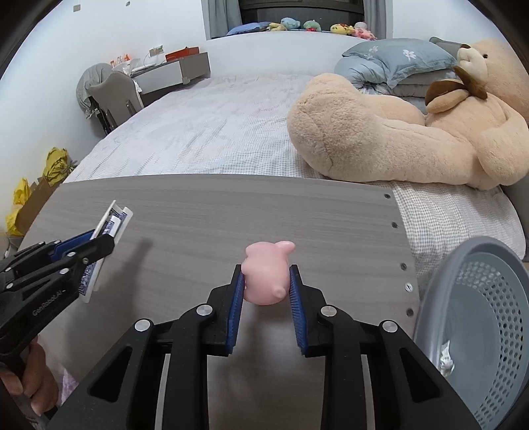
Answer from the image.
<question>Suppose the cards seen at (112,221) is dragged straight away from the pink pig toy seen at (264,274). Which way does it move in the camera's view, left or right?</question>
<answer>left</answer>
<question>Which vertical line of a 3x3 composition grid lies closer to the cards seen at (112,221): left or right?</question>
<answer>left</answer>
